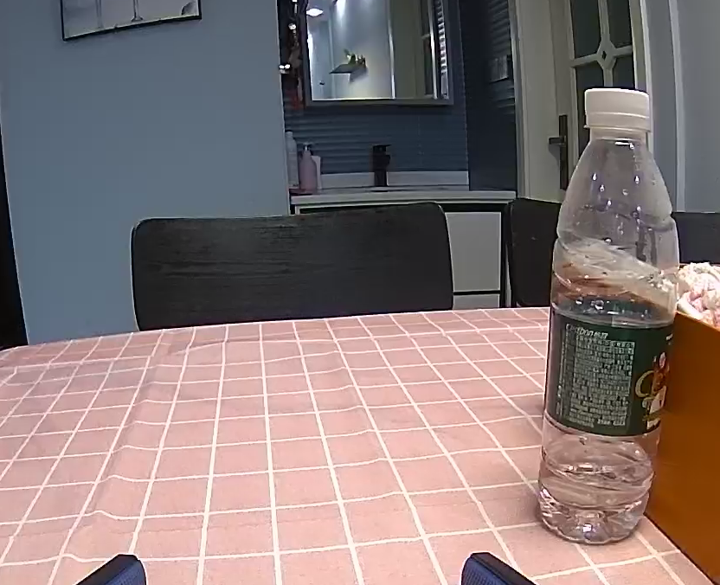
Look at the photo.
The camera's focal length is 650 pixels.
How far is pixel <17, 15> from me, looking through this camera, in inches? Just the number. 70.3
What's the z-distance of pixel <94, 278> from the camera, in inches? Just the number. 78.6
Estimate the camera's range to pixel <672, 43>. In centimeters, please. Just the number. 127.0
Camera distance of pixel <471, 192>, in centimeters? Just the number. 226.7
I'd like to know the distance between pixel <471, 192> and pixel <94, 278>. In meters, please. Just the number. 1.317
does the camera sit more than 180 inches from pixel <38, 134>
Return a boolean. false
